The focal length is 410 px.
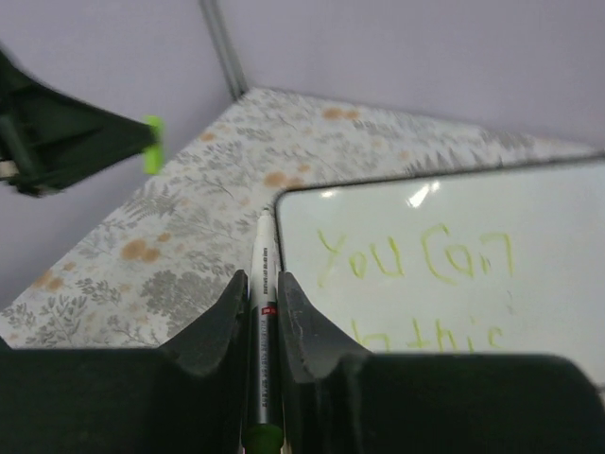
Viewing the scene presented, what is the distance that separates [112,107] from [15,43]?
18.0cm

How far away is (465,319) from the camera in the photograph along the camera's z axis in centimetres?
39.0

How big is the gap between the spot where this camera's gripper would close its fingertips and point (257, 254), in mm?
20

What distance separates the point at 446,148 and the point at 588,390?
69.0 centimetres

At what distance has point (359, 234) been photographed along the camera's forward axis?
1.275 ft

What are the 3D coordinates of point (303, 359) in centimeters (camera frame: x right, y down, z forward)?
(0.0, 2.4, 7.3)

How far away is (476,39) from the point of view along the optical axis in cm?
60.6

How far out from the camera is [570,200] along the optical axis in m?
0.356

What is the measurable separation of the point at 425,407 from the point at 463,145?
705mm

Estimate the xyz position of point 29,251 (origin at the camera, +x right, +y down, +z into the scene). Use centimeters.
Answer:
(-48.0, 4.2, 67.5)

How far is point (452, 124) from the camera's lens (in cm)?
71.6

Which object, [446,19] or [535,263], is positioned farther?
[446,19]

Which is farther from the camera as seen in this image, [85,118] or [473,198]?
[473,198]

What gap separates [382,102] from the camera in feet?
2.555

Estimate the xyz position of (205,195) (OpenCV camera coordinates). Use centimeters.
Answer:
(-17.3, -5.6, 71.5)

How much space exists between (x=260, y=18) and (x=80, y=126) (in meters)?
0.630

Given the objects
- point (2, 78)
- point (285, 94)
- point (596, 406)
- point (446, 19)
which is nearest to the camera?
point (596, 406)

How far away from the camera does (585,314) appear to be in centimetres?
37.3

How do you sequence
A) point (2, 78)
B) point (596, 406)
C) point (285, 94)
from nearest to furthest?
point (596, 406) → point (2, 78) → point (285, 94)

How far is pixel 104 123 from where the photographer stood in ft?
0.875

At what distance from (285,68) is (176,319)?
0.561 meters

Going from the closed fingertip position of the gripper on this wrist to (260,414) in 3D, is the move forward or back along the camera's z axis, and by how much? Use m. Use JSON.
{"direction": "back", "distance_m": 0.051}

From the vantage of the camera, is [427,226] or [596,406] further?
[427,226]

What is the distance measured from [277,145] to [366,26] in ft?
0.817

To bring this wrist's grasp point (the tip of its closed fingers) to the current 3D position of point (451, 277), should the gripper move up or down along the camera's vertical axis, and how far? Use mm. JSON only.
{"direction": "down", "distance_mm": 26}

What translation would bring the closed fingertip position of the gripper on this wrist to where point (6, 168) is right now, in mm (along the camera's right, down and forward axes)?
(-161, -54, 77)

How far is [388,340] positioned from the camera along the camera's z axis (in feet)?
1.333
